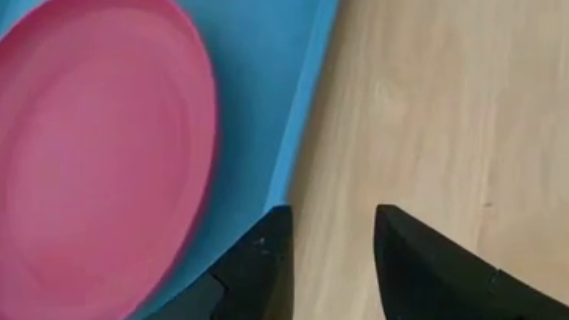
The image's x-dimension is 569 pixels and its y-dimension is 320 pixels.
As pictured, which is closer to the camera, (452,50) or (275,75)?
(452,50)

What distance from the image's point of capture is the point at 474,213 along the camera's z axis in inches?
9.46

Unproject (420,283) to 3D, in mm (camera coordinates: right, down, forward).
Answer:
(21, 19, 80)

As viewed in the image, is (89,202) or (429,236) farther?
(89,202)

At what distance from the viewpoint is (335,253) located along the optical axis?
0.873 feet

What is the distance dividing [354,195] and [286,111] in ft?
0.218

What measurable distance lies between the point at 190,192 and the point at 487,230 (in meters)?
0.162

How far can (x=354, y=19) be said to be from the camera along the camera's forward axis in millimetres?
296

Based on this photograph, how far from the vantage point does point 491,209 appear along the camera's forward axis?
23.7cm

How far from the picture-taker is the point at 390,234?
0.094 m

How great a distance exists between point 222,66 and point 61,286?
0.176 meters

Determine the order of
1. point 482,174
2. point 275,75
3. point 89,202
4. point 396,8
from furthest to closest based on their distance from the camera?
point 89,202 > point 275,75 > point 396,8 > point 482,174

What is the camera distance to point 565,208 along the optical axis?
224mm

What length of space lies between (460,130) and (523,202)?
4.6cm

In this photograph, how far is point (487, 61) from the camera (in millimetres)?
255

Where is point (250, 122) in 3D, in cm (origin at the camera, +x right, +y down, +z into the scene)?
(-2.1, -2.3, 30.8)

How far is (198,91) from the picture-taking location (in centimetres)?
31.3

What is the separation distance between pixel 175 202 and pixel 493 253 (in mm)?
180

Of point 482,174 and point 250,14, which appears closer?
point 482,174

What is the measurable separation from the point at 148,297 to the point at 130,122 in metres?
0.130

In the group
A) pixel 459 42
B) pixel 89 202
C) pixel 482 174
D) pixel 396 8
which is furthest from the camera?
pixel 89 202

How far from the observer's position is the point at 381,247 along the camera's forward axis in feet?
0.336

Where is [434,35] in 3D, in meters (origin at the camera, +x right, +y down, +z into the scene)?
(0.081, -0.068, 0.272)
